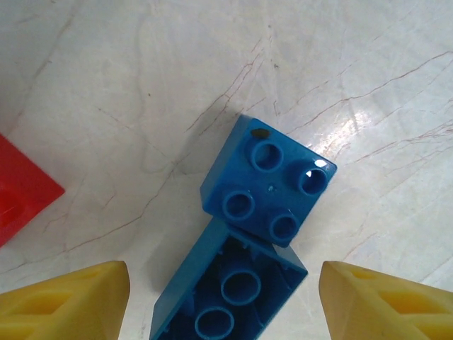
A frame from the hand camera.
<question>For the red lego, give the up-or-down offset from the gripper's boresight in the wrist image.</question>
<answer>up 3.2 cm</answer>
<question>Sideways move to line up with the blue brick at pixel (235, 279), please.</question>
<answer>right 0.3 cm</answer>
<question>Is it a move to the right to line the TCP up with the red lego?</question>
<answer>no</answer>
